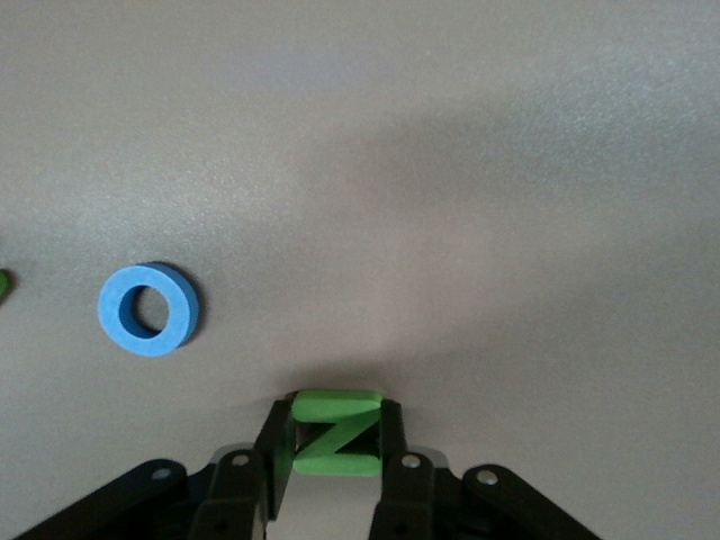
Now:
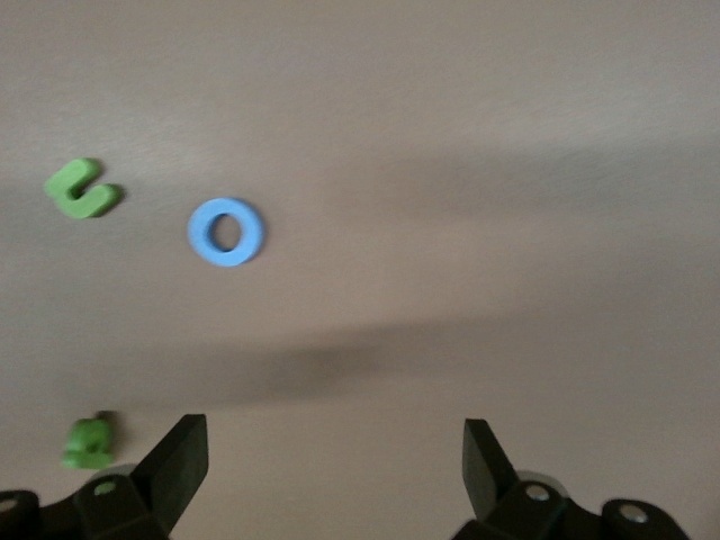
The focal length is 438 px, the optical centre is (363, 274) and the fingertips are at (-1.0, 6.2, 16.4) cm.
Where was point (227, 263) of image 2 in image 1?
[157, 352]
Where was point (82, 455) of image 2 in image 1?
out of view
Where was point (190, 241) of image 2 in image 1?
[105, 329]
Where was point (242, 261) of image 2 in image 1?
[176, 345]
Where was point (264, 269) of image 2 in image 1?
[206, 351]
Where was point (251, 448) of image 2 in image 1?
out of view
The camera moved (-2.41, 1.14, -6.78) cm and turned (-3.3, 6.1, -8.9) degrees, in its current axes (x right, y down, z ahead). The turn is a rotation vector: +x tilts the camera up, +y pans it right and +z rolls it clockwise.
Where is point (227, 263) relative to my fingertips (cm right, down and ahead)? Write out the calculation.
Match in image 1: (157, 352)
Lens distortion: small
Corrected for the turn = (157, 352) rotated by (3.3, -6.1, 8.9) degrees = (90, 292)
Shift in x = 90 − 227 = -137 px
Pixels from centre = 90 − 363 = -273 px
Depth = (focal length × move right − pixels from centre × move ahead) / shift = (438 × (-2.41) − (-273) × (-6.78)) / (-137) = (-1055.58 − 1850.94) / (-137) = -2906.52 / (-137) = 21.2 cm
Right of the camera = (x − centre x) × depth / focal length = (227 − 363) × 21.2 / 438 = -6.6 cm
Down from the camera = (y − centre y) × depth / focal length = (263 − 274) × 21.2 / 438 = -0.5 cm
From the fingertips = (right, down, depth) − fingertips = (-6.6, -0.5, 21.2) − (-1.0, 6.2, 16.4) = (-5.6, -6.7, 4.8) cm
Between the fingers? no
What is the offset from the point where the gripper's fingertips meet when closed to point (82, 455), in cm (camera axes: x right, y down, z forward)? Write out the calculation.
Match in image 1: out of view, so can't triangulate
Depth ≈ 21.7 cm
Right of the camera ≈ -14.1 cm
Down from the camera ≈ 9.1 cm
From the fingertips = (right, down, depth) − fingertips = (-14.1, 9.1, 21.7) − (-1.0, 6.2, 16.4) = (-13.1, 2.9, 5.3) cm
Between the fingers? no
